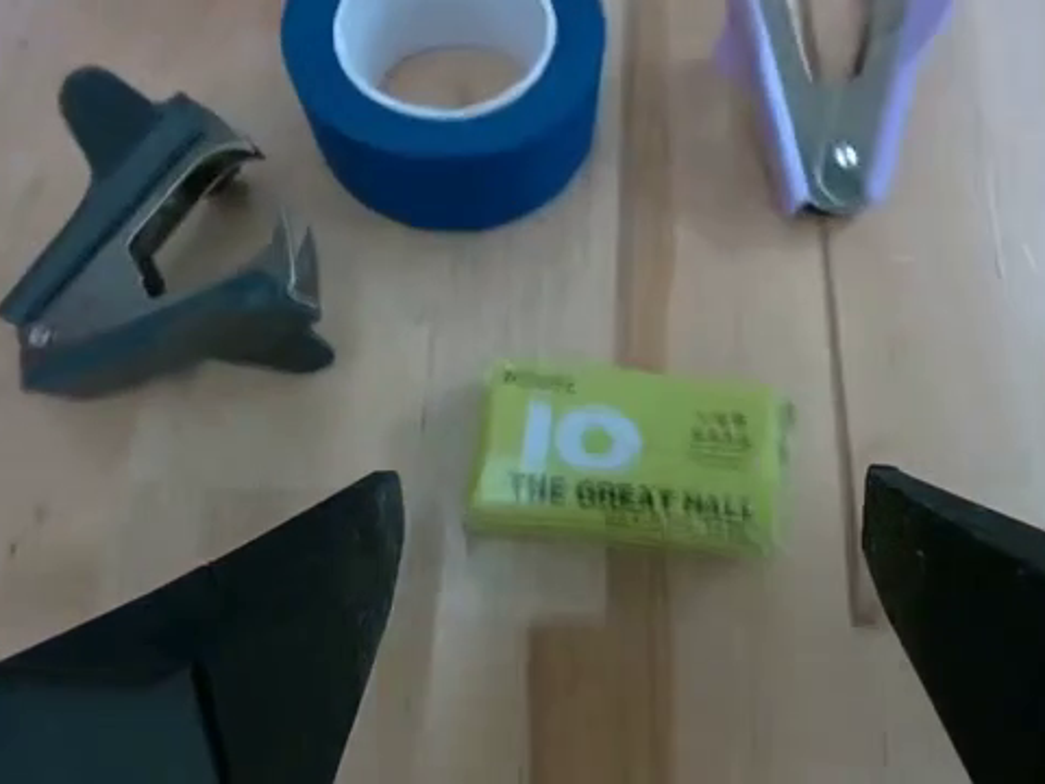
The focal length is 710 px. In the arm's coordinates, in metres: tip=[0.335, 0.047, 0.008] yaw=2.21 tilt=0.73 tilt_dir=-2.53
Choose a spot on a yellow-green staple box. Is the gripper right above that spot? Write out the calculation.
Yellow-green staple box: at (630, 460)
Where the gripper would land: (643, 519)
Offset right in the picture ≈ -0.002 m
Offset up in the picture ≈ 0.009 m
Picture right, in the arm's axes = (cos(yaw), sin(yaw)) = (cos(2.21), sin(2.21)) = (-0.597, 0.803)
Picture up, in the arm's axes = (-sin(yaw), cos(yaw)) = (-0.803, -0.597)
Move = offset right × picture right + offset up × picture up = -0.002 × (-0.597, 0.803) + 0.009 × (-0.803, -0.597) = (-0.006, -0.007) m
Target = tip + move = (0.335, 0.047) + (-0.006, -0.007) = (0.329, 0.040) m
Distance to move = √((-0.006)² + (-0.007)²) = 0.009 m
Lined up (within 0.02 m)? 0.009 < 0.02, so yes
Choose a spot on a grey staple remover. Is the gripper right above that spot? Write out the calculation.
Grey staple remover: at (96, 273)
Where the gripper would land: (643, 519)
Offset right in the picture ≈ -0.090 m
Offset up in the picture ≈ 0.037 m
Picture right, in the arm's axes = (cos(yaw), sin(yaw)) = (cos(2.21), sin(2.21)) = (-0.597, 0.803)
Picture up, in the arm's axes = (-sin(yaw), cos(yaw)) = (-0.803, -0.597)
Move = offset right × picture right + offset up × picture up = -0.090 × (-0.597, 0.803) + 0.037 × (-0.803, -0.597) = (0.024, -0.094) m
Target = tip + move = (0.335, 0.047) + (0.024, -0.094) = (0.359, -0.047) m
Distance to move = √(0.024² + (-0.094)²) = 0.097 m
Lined up (within 0.02 m)? 0.097 ≥ 0.02, so no
